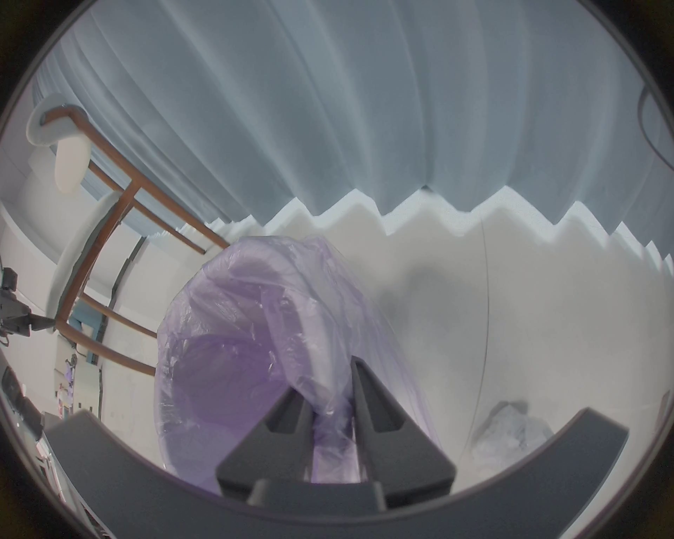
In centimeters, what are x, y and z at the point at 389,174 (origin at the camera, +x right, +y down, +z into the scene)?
(10.0, -17.6, 31.0)

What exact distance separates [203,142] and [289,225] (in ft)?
1.07

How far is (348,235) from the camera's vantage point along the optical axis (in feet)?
1.39

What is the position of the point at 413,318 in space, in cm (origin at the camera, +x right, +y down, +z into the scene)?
(13.3, 8.5, 29.4)

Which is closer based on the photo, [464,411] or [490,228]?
[464,411]

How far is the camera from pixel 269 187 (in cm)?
49.7

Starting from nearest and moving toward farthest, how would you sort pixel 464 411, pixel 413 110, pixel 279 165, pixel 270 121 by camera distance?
1. pixel 464 411
2. pixel 413 110
3. pixel 270 121
4. pixel 279 165

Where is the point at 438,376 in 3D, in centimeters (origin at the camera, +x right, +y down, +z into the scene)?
(15.9, 16.6, 23.3)

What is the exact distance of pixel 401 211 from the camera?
1.360 ft

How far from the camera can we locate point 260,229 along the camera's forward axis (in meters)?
0.59

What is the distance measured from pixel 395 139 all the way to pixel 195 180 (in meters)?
0.60

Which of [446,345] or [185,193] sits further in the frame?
[185,193]

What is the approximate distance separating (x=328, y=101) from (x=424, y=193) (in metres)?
0.31

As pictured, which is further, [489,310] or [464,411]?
[489,310]

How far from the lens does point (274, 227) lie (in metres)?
0.56

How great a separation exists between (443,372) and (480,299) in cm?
14.1

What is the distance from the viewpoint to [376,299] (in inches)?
13.21

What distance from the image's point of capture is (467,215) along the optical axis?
348mm

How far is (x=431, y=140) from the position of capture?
275mm

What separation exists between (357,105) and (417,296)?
32.3cm

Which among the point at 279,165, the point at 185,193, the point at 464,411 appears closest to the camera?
the point at 464,411

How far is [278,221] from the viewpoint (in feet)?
1.86

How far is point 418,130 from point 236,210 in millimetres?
625
